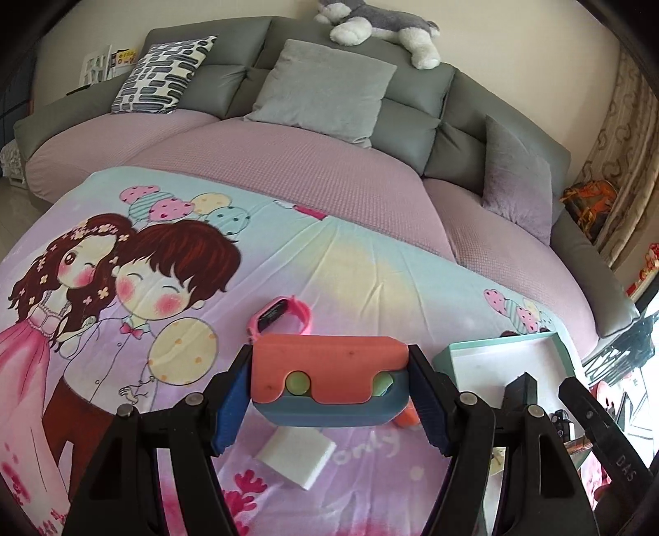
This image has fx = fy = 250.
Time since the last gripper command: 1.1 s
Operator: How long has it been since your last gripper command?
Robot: It has been 1.1 s since my last gripper command.
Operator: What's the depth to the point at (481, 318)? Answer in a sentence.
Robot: The camera is 31.1 centimetres from the point at (481, 318).
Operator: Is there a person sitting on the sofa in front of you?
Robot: No, nobody is sitting on the sofa.
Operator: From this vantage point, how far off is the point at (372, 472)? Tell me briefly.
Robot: 16.0 centimetres.
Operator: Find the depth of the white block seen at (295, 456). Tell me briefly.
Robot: 13.7 centimetres from the camera.
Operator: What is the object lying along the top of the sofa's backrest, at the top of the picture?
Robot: It is a grey and white plush toy.
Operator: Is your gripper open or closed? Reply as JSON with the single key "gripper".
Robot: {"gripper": "open"}
